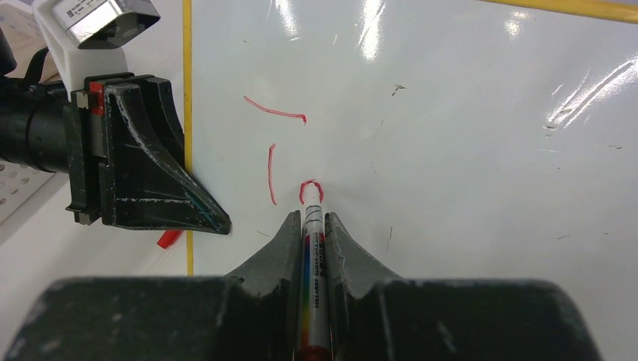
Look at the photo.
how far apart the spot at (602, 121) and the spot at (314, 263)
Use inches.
5.3 inches
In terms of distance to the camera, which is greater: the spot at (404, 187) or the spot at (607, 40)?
the spot at (404, 187)
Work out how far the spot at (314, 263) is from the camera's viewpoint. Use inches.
4.3 inches
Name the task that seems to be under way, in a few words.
Drawing on a whiteboard in red
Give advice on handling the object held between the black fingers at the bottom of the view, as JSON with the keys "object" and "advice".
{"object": "marker", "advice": "Grip the barrel firmly and press the tip only lightly so that it isn't damaged."}
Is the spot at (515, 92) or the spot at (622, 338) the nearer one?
the spot at (515, 92)
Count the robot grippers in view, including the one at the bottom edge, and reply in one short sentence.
There are two grippers in view.
